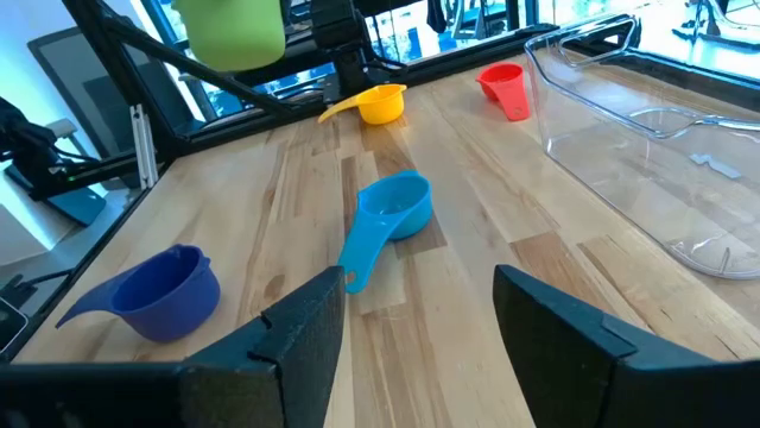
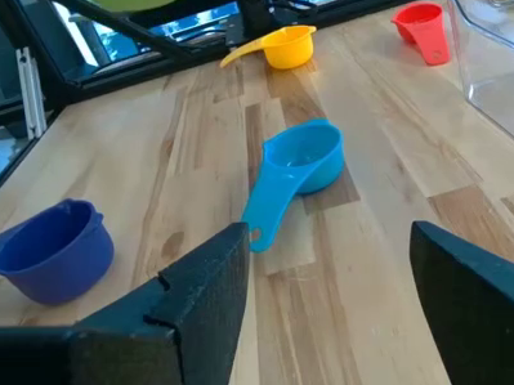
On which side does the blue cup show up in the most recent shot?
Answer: left
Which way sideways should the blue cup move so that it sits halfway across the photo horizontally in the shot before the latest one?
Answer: right
